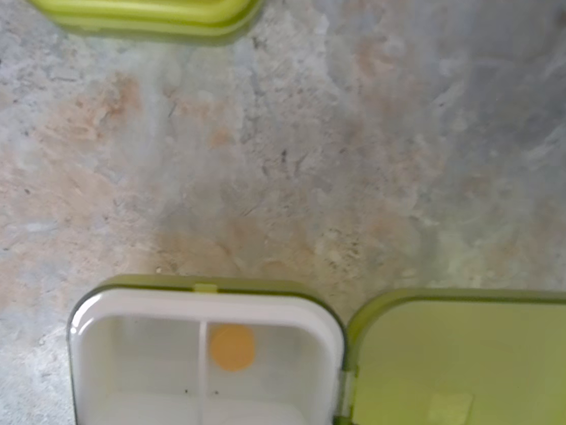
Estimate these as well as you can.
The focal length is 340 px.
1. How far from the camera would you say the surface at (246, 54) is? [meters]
around 0.115 m
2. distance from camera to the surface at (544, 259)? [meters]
around 0.138 m
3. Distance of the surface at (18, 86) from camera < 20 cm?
yes
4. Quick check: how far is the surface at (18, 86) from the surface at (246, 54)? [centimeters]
around 7.7 cm
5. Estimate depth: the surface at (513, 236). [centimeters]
around 13.6 cm
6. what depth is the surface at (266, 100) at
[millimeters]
around 118 mm
